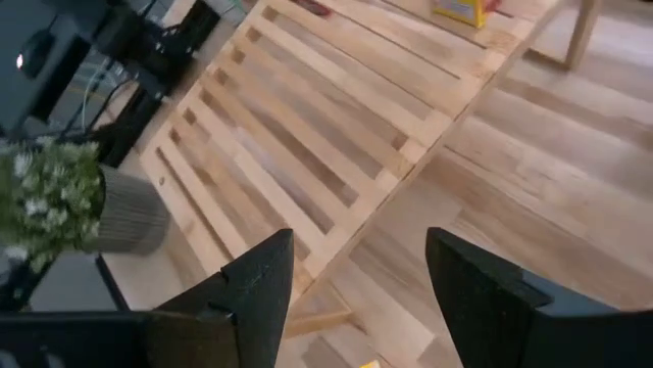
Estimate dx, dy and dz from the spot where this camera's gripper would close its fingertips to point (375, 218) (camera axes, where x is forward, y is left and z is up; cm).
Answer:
(13.0, -2.1, -0.6)

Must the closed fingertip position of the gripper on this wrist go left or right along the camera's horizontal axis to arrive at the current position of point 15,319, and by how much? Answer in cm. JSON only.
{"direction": "left", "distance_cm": 4.3}

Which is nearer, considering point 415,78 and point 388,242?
point 415,78

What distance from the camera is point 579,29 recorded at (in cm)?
30.6

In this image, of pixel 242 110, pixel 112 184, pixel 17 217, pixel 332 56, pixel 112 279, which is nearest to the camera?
pixel 332 56

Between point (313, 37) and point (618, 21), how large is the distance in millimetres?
326

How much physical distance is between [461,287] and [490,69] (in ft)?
0.628

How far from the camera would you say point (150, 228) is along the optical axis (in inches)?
21.20

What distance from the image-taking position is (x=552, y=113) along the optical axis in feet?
1.153

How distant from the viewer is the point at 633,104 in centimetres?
32.2

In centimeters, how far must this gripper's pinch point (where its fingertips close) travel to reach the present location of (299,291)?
15.0

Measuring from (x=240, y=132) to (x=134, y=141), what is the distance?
492 mm

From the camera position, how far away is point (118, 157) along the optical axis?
2.233 feet

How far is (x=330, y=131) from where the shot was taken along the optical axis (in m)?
0.268

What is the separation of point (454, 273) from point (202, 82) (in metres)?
0.349

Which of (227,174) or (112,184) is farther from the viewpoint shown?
(112,184)

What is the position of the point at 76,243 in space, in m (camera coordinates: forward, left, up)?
(0.449, 0.354, -0.082)

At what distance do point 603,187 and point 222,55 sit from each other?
1.334 ft

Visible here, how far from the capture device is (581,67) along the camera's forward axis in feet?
1.151

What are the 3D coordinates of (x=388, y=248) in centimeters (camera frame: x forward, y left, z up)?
(39.1, -6.6, -7.7)

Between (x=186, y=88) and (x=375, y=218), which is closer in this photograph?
(x=375, y=218)

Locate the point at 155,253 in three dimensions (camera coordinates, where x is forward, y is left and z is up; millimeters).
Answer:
(567, 307, -120)

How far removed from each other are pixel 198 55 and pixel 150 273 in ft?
1.402

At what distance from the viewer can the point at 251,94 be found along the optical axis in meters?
0.319

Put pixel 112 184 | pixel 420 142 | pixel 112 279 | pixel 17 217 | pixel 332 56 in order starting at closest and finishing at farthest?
pixel 420 142
pixel 332 56
pixel 17 217
pixel 112 184
pixel 112 279

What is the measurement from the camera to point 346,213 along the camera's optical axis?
24.2cm

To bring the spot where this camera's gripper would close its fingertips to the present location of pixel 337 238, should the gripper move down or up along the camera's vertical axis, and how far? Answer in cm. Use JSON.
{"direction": "down", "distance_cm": 2.1}
